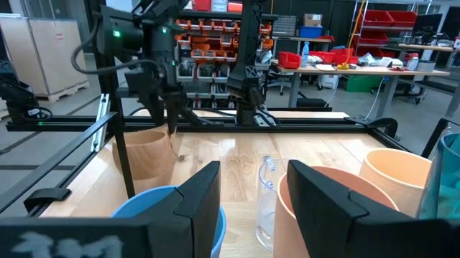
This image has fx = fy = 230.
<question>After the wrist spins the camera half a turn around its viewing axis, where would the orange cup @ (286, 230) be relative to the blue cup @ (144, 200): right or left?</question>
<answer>Left.</answer>
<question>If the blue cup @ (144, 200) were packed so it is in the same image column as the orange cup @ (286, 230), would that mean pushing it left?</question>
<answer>No.</answer>
